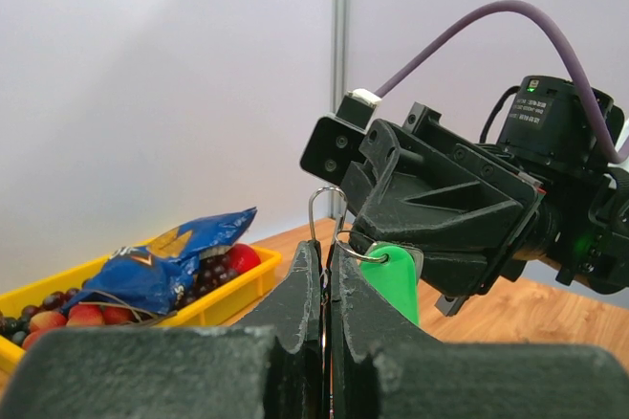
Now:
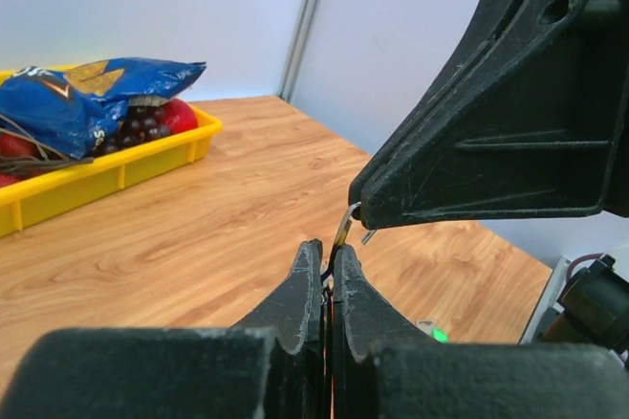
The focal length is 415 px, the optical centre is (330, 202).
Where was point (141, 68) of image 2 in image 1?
[205, 225]
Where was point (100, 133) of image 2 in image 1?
[180, 288]
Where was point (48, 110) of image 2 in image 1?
[137, 279]
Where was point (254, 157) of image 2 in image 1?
hidden
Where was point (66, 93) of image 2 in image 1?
[149, 262]
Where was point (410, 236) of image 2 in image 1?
[485, 319]
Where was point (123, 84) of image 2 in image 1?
[193, 243]
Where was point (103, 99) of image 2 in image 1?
[179, 259]
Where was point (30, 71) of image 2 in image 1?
[121, 251]
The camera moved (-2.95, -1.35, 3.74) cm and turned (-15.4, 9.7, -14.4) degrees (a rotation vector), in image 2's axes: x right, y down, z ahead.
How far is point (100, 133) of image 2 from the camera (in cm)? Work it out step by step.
Same point in image 1: (180, 288)
Lens distortion: small
Without the rotation = (180, 288) rotated by (15.4, -9.7, 14.4) degrees = (92, 126)
Shift in x = 92 - 100 = -8 px, too small to triangulate
Estimated depth ≈ 46.9 cm
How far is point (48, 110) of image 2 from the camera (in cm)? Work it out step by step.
Same point in image 1: (137, 279)
Lens distortion: small
Without the rotation = (137, 279) rotated by (15.4, -9.7, 14.4) degrees = (43, 104)
Shift in y = 104 - 110 = -6 px, too small to triangulate
Estimated depth ≈ 43.1 cm
